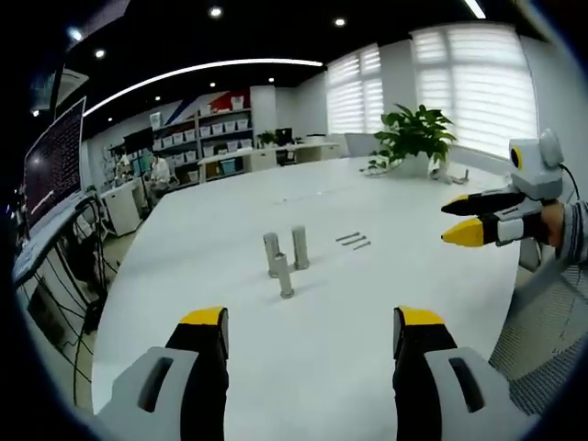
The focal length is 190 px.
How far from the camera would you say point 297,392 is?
0.413ft

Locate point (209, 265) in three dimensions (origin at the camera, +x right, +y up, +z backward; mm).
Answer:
(-170, -70, -306)

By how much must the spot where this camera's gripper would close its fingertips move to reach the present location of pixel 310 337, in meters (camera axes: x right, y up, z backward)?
(0.000, -0.061, -0.068)

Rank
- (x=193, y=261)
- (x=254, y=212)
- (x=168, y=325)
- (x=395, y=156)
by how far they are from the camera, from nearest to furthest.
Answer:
(x=168, y=325)
(x=193, y=261)
(x=254, y=212)
(x=395, y=156)

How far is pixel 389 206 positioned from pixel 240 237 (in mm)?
384

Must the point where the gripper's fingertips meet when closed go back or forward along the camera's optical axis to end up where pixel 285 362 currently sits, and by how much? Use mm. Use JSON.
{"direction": "forward", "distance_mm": 41}

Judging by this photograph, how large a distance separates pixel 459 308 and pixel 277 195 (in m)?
0.578

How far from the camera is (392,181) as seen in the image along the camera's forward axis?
730 mm

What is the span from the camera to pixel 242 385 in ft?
0.427

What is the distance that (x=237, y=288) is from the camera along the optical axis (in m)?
0.255

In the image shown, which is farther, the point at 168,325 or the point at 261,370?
the point at 168,325

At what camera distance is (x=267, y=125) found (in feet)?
15.776

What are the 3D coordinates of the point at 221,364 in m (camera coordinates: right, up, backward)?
(-0.039, -0.065, -0.067)

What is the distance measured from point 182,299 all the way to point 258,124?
5398 millimetres

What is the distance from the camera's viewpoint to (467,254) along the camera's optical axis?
27.0 centimetres

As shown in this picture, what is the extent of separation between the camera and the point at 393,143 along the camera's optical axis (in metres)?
0.810

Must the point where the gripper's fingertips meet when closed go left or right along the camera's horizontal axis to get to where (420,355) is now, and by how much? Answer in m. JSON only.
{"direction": "right", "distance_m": 0.041}

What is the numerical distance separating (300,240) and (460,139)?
2.699 m

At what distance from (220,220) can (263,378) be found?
411 mm

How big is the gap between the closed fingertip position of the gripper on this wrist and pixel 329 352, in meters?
0.087

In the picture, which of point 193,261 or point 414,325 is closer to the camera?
point 414,325

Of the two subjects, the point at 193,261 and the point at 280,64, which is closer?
the point at 193,261

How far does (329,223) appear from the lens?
1.379ft

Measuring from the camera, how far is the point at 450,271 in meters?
0.243

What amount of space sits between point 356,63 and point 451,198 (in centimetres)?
386.5

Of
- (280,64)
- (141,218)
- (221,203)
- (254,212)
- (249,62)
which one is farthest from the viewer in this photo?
(280,64)

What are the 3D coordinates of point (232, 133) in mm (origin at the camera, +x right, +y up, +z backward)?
(-1931, 2409, -4466)
